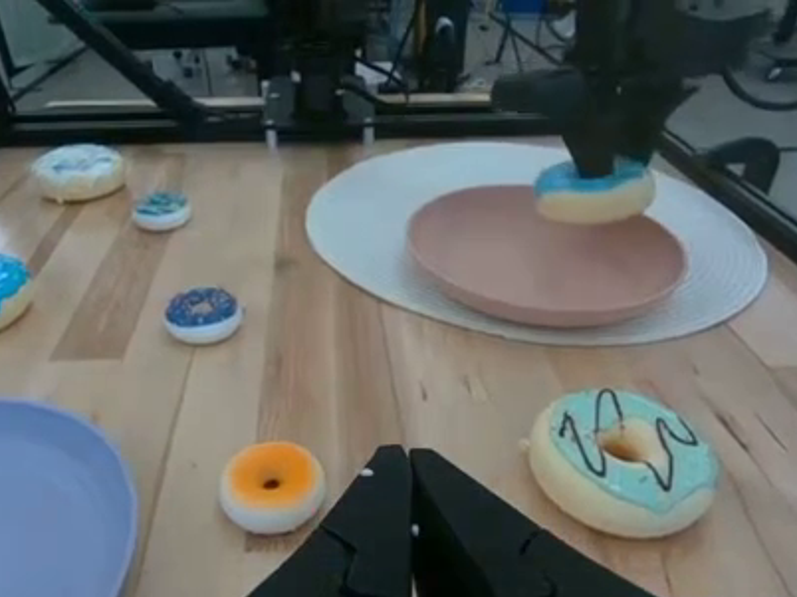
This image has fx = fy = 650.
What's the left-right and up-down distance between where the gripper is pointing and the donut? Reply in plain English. Jog 0.157 m right and 0.011 m up.
